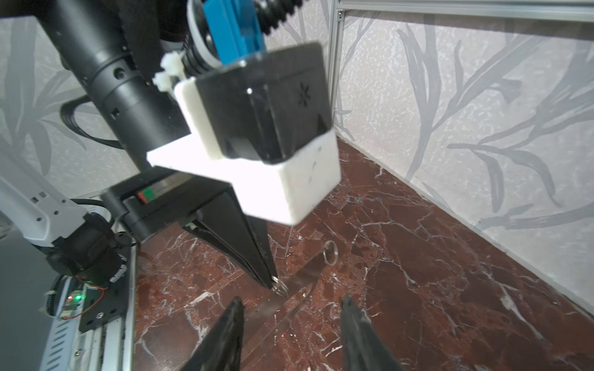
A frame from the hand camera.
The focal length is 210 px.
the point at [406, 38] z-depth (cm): 52.9
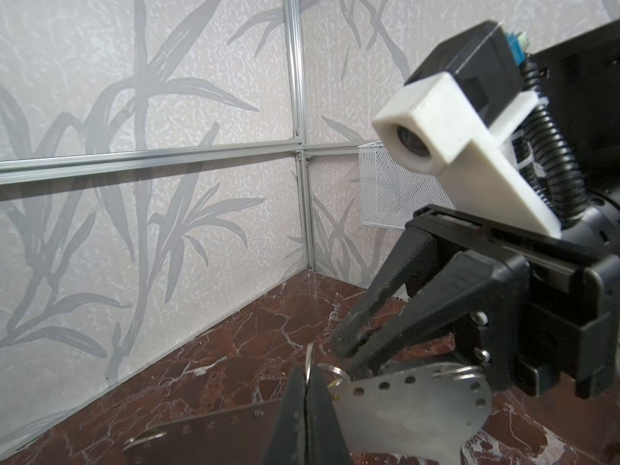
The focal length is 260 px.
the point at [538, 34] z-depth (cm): 45.9
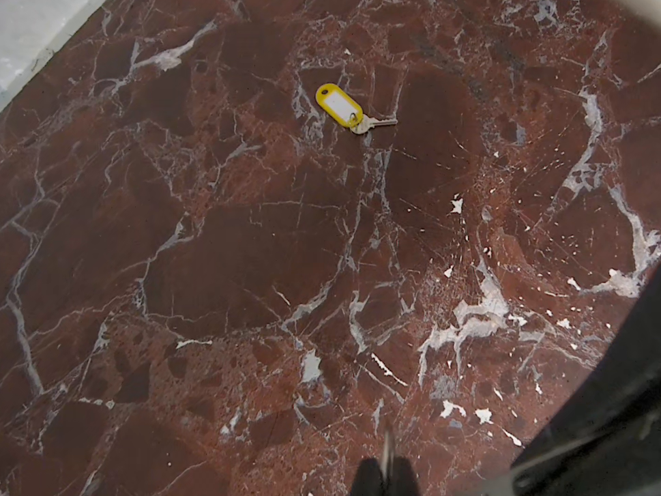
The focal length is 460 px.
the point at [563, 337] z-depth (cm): 30.8
